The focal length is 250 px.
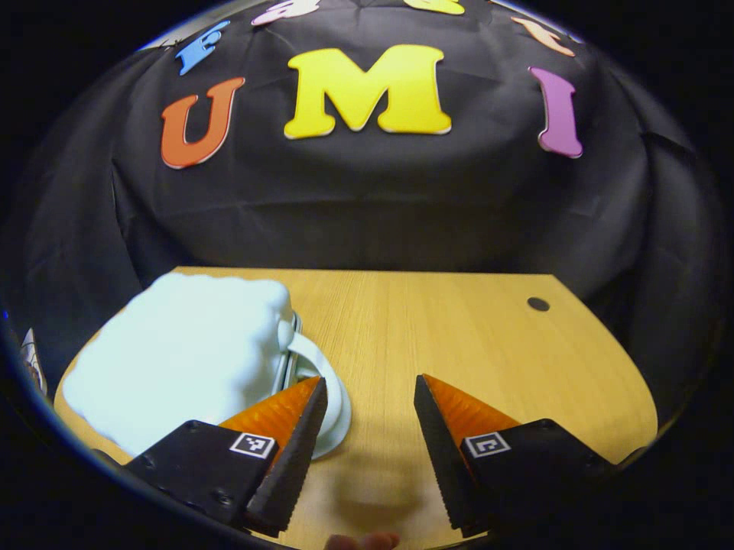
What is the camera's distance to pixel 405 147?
0.40m

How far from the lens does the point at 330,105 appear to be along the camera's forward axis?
363 mm

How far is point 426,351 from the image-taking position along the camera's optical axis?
0.991 feet

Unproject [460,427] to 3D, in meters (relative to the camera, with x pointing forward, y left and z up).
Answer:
(0.077, -0.039, -0.073)

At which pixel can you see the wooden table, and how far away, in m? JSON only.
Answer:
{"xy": [423, 336], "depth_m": 0.330}

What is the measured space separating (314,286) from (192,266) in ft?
1.43

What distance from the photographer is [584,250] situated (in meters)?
0.44

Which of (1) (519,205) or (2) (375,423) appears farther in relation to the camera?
(1) (519,205)

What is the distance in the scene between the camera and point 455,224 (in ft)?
1.52

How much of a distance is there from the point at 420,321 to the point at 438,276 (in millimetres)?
162

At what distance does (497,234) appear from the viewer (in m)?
0.46

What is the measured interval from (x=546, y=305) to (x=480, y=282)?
149mm

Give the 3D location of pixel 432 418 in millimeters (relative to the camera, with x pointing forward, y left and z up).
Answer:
(99, -32, -83)

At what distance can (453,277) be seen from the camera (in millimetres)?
478

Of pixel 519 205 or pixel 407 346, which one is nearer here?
pixel 407 346

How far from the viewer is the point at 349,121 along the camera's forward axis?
1.236 ft

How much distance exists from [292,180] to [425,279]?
360 millimetres
